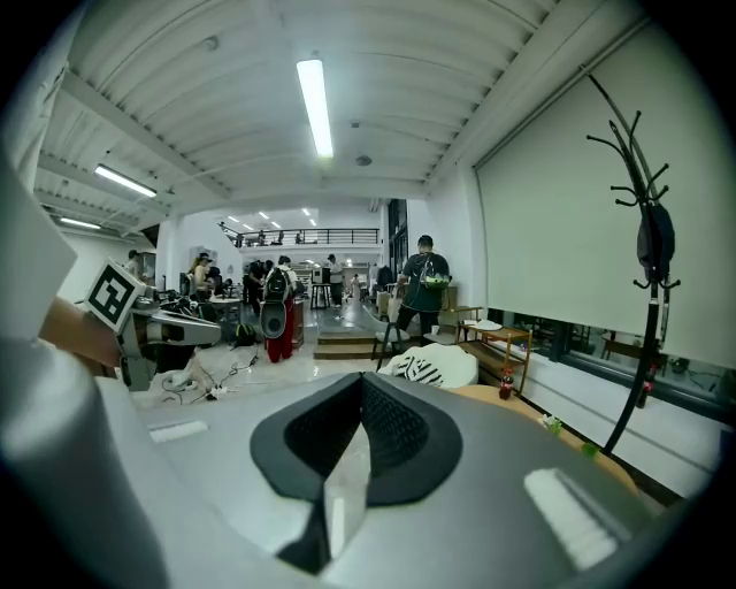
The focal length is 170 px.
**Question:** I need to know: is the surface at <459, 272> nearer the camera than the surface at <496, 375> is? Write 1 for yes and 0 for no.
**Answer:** 0

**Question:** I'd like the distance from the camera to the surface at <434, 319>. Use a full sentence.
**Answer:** The surface at <434, 319> has a depth from the camera of 2.10 metres.

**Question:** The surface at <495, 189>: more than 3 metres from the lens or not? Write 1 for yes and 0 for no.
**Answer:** 0

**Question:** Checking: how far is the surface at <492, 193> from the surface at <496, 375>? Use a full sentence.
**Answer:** Measured in 3D, the distance from the surface at <492, 193> to the surface at <496, 375> is 2.01 metres.

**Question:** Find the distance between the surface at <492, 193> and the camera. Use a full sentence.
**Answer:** In this image, the depth of the surface at <492, 193> is roughly 1.64 metres.

